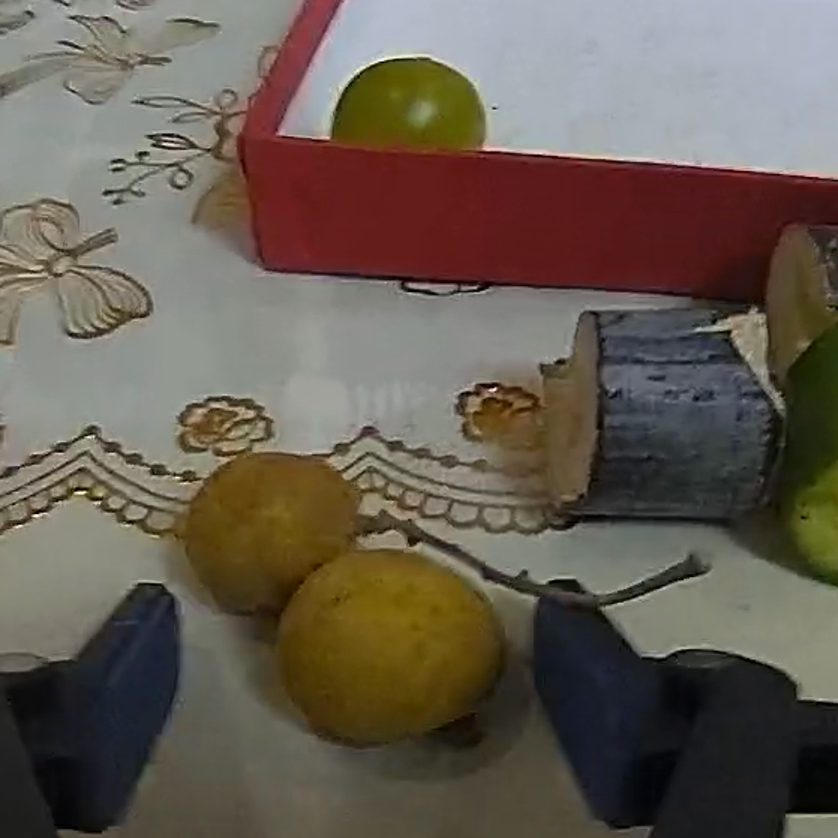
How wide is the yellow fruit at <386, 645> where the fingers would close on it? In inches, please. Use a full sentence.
The real-world width of the yellow fruit at <386, 645> is close to 1.2 inches.

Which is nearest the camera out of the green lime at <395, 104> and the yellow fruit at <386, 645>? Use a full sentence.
Of the green lime at <395, 104> and the yellow fruit at <386, 645>, the lower depth value goes to the yellow fruit.

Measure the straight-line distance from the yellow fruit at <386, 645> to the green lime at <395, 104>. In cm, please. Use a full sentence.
As the crow flies, the yellow fruit at <386, 645> to the green lime at <395, 104> is 13.6 centimeters.

